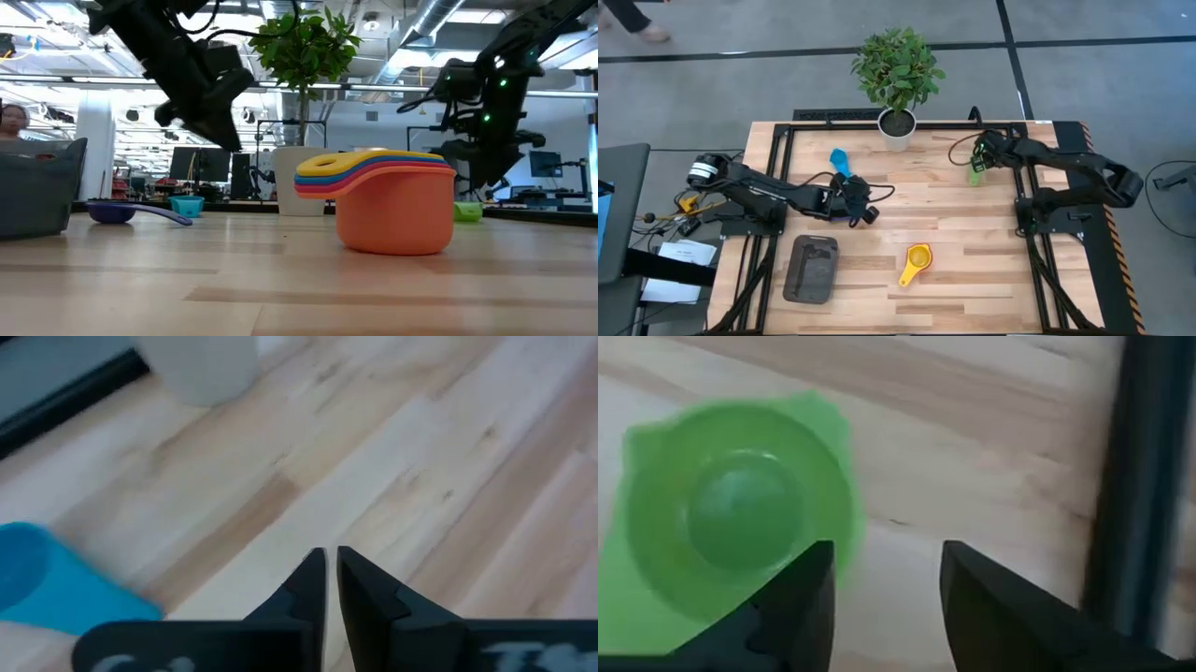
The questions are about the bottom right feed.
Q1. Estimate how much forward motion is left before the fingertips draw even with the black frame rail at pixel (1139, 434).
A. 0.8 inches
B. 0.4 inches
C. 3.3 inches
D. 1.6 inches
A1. C

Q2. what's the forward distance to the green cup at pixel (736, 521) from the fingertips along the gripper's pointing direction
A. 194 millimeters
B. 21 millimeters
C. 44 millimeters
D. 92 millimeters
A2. C

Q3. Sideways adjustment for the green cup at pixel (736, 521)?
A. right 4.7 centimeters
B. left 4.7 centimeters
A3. B

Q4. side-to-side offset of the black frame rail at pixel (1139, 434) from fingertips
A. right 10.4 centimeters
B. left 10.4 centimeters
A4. A

